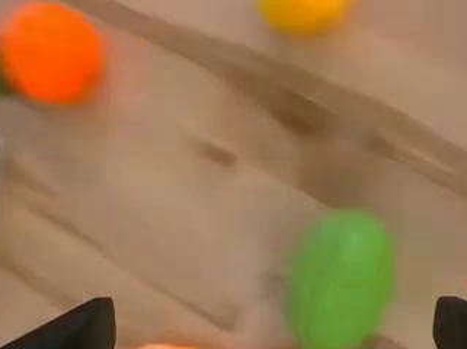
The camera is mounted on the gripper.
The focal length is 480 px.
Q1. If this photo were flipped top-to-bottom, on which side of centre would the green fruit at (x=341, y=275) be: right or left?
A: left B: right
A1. B

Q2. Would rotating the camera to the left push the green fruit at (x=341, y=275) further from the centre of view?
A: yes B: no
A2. A

